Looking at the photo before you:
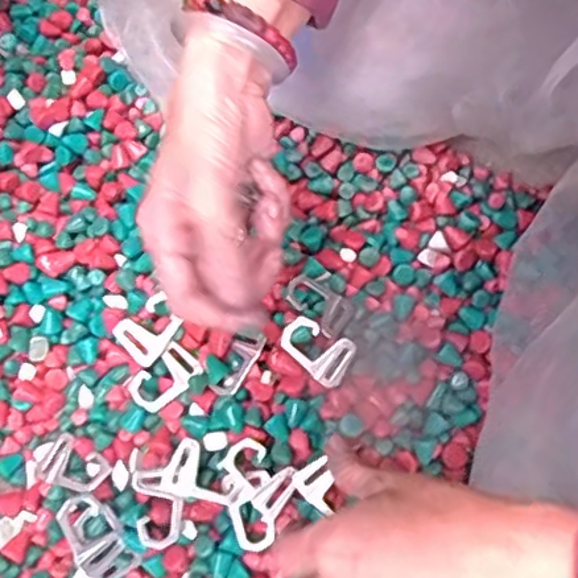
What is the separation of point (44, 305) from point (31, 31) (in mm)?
213

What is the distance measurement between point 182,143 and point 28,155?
0.681 feet

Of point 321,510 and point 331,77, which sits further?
point 331,77

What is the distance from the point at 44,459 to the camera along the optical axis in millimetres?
451

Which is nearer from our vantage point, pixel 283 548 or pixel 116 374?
pixel 283 548

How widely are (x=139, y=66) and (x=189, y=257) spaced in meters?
0.244

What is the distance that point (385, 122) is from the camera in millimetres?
479

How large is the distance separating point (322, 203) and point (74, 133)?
181 mm

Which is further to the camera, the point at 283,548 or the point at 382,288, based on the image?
the point at 382,288

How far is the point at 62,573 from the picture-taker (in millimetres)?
427

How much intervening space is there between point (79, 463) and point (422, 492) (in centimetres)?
21.3

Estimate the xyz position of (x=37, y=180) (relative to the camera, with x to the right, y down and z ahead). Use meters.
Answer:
(-0.172, -0.074, 0.500)

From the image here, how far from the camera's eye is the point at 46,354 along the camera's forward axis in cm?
46.6

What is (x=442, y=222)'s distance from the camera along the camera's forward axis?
0.494 m

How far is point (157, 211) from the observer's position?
13.83 inches

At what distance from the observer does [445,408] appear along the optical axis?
45.8cm

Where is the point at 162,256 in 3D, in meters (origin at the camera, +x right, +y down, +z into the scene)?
(-0.060, -0.016, 0.355)

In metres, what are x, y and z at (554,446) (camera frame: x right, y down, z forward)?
(0.147, 0.086, 0.427)

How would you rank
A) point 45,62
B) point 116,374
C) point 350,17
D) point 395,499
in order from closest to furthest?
point 395,499
point 350,17
point 116,374
point 45,62

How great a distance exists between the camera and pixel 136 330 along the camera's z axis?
0.447 meters

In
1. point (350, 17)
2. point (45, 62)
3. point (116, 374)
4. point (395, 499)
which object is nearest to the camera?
point (395, 499)

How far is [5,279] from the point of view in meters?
0.462
